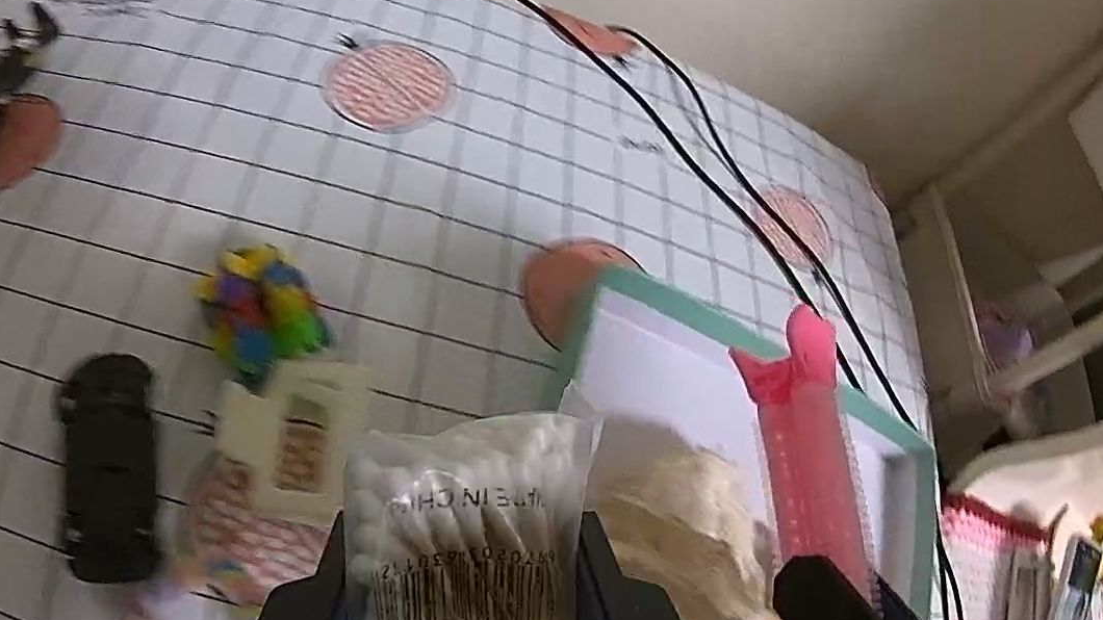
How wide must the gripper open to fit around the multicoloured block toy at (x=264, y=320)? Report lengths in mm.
About 38 mm.
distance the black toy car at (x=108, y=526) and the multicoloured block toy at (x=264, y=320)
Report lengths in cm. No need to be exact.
Close to 8 cm.
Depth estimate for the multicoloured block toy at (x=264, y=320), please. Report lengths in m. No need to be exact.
Maybe 0.21 m.
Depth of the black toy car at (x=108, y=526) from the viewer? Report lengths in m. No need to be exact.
Looks like 0.17 m.
